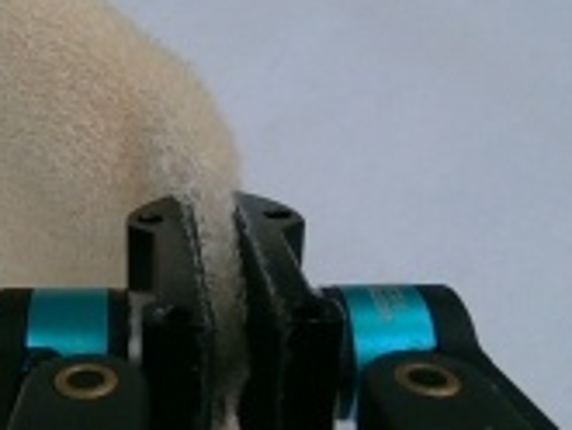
The range from the camera to the spot at pixel x=234, y=376 is ten centimetres.
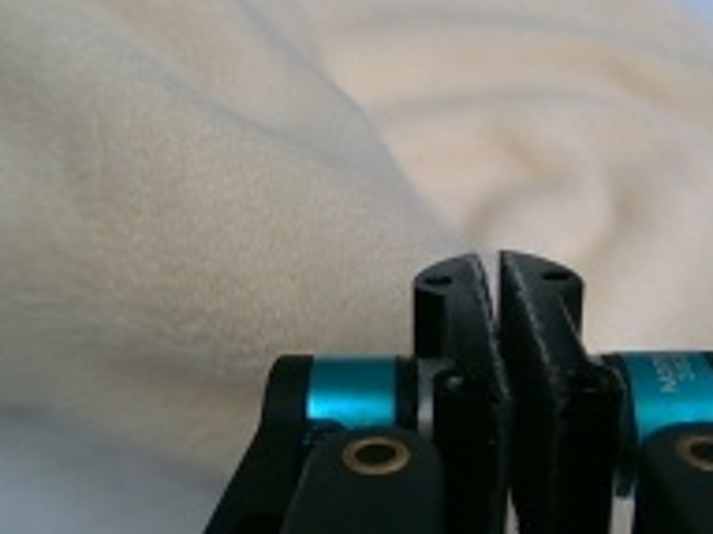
The range from the camera to the spot at pixel x=502, y=442 is eight centimetres.
